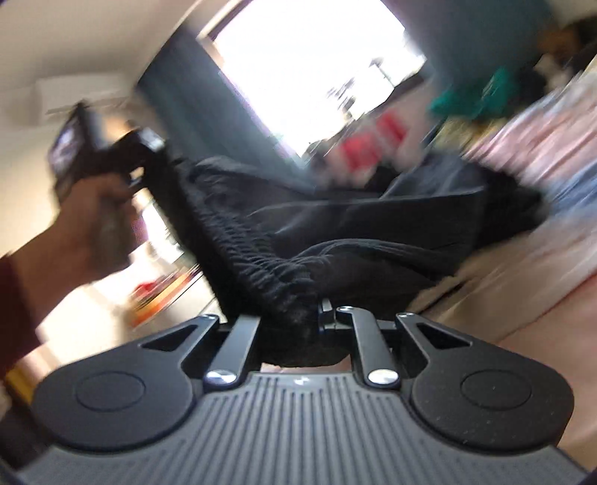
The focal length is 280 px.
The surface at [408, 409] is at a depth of 0.05 meters.
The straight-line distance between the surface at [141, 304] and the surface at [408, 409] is 1.43 meters.
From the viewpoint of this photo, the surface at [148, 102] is 2.02 meters away.
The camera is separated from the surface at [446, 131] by 1.31 meters.
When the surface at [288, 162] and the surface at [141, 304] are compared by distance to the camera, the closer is the surface at [141, 304].
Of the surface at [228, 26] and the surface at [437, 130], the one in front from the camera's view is the surface at [437, 130].
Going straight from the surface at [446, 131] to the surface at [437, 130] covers 0.07 meters.
